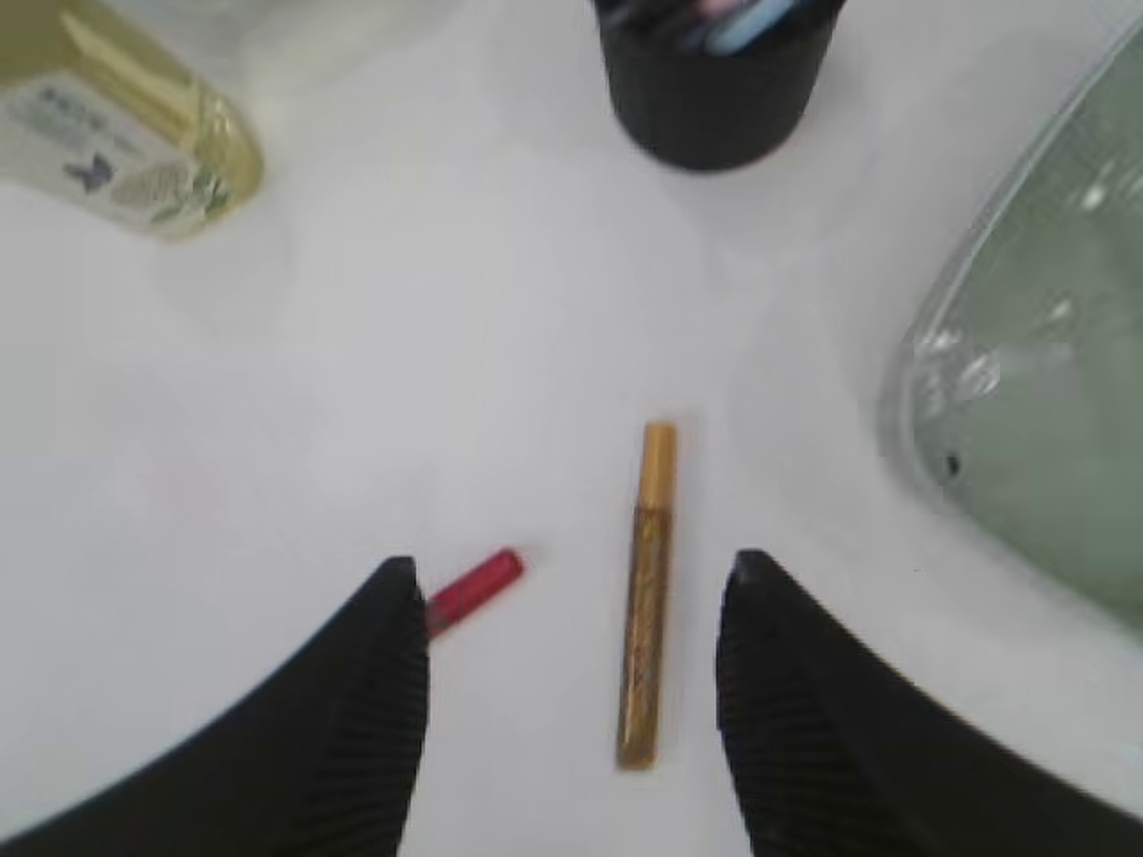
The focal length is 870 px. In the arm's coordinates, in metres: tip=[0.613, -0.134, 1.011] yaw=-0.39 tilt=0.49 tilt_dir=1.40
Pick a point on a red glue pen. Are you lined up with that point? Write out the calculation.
Red glue pen: at (474, 591)
Spot straight below the gripper: (622, 487)
Error right in the picture ~ -0.056 m
Error up in the picture ~ -0.038 m
Picture right, in the arm's axes = (cos(yaw), sin(yaw)) = (cos(-0.39), sin(-0.39)) = (0.925, -0.380)
Picture up, in the arm's axes = (-sin(yaw), cos(yaw)) = (0.380, 0.925)
Move = error right * picture right + error up * picture up = -0.056 * (0.925, -0.380) + (-0.038) * (0.380, 0.925) = (-0.066, -0.014) m
Target = tip + move = (0.613, -0.134) + (-0.066, -0.014) = (0.547, -0.148) m
Distance to move = sqrt((-0.066)**2 + (-0.014)**2) = 0.067 m
Lined up (within 0.02 m)? 0.067 >= 0.02, so no
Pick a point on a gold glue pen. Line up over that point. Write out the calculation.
Gold glue pen: at (643, 595)
Spot straight below the gripper: (622, 487)
Error right in the picture ~ 0.007 m
Error up in the picture ~ -0.038 m
Picture right, in the arm's axes = (cos(yaw), sin(yaw)) = (cos(-0.39), sin(-0.39)) = (0.925, -0.380)
Picture up, in the arm's axes = (-sin(yaw), cos(yaw)) = (0.380, 0.925)
Move = error right * picture right + error up * picture up = 0.007 * (0.925, -0.380) + (-0.038) * (0.380, 0.925) = (-0.008, -0.038) m
Target = tip + move = (0.613, -0.134) + (-0.008, -0.038) = (0.605, -0.172) m
Distance to move = sqrt((-0.008)**2 + (-0.038)**2) = 0.039 m
Already lined up (within 0.02 m)? 0.039 >= 0.02, so no
